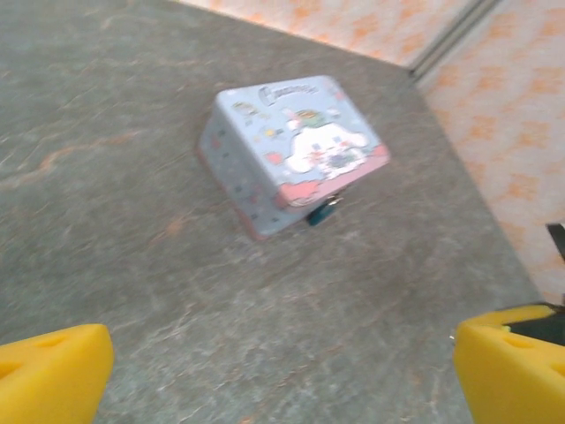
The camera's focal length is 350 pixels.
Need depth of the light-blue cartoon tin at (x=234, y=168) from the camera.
32 cm
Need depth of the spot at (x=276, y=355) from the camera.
30 cm
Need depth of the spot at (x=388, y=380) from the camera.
34 cm
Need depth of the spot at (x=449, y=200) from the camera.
56 cm
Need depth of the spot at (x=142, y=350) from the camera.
25 cm
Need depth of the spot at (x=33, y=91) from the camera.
31 cm
